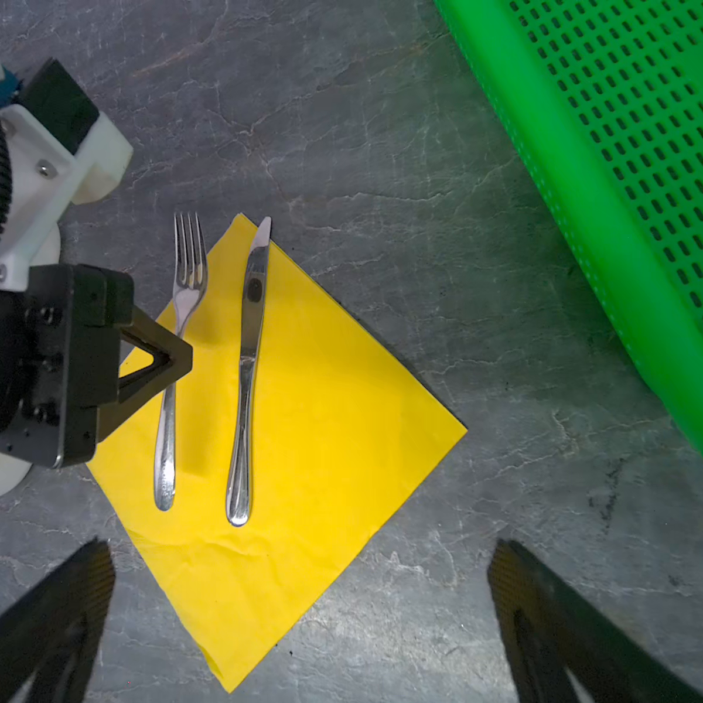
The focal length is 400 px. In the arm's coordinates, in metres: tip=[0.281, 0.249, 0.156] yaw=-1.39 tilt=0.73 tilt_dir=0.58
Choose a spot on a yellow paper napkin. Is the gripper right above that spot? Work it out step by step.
Yellow paper napkin: pixel (351, 430)
Going straight down, the gripper lands at: (376, 481)
Error right in the picture ≈ -0.014 m
Error up in the picture ≈ 0.026 m
Picture right, in the arm's axes = (cos(yaw), sin(yaw)) = (cos(-1.39), sin(-1.39)) = (0.180, -0.984)
Picture up, in the arm's axes = (-sin(yaw), cos(yaw)) = (0.984, 0.180)
Move = error right * picture right + error up * picture up = -0.014 * (0.180, -0.984) + 0.026 * (0.984, 0.180) = (0.023, 0.018) m
New position = tip + move = (0.281, 0.249) + (0.023, 0.018) = (0.304, 0.267) m
Length of the move = sqrt(0.023^2 + 0.018^2) = 0.029 m
Lined up (within 0.02 m)? 0.029 >= 0.02, so no
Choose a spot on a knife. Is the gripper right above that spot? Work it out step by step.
Knife: pixel (238, 499)
Going straight down, the gripper lands at: (376, 481)
Error right in the picture ≈ -0.086 m
Error up in the picture ≈ -0.013 m
Picture right, in the arm's axes = (cos(yaw), sin(yaw)) = (cos(-1.39), sin(-1.39)) = (0.180, -0.984)
Picture up, in the arm's axes = (-sin(yaw), cos(yaw)) = (0.984, 0.180)
Move = error right * picture right + error up * picture up = -0.086 * (0.180, -0.984) + (-0.013) * (0.984, 0.180) = (-0.028, 0.082) m
New position = tip + move = (0.281, 0.249) + (-0.028, 0.082) = (0.253, 0.331) m
Length of the move = sqrt((-0.028)^2 + 0.082^2) = 0.087 m
Lined up (within 0.02 m)? 0.087 >= 0.02, so no
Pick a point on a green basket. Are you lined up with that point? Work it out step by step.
Green basket: pixel (679, 111)
Going straight down, the gripper lands at: (376, 481)
Error right in the picture ≈ 0.164 m
Error up in the picture ≈ 0.177 m
Picture right, in the arm's axes = (cos(yaw), sin(yaw)) = (cos(-1.39), sin(-1.39)) = (0.180, -0.984)
Picture up, in the arm's axes = (-sin(yaw), cos(yaw)) = (0.984, 0.180)
Move = error right * picture right + error up * picture up = 0.164 * (0.180, -0.984) + 0.177 * (0.984, 0.180) = (0.204, -0.130) m
New position = tip + move = (0.281, 0.249) + (0.204, -0.130) = (0.485, 0.119) m
Length of the move = sqrt(0.204^2 + (-0.130)^2) = 0.242 m
Lined up (within 0.02 m)? 0.242 >= 0.02, so no
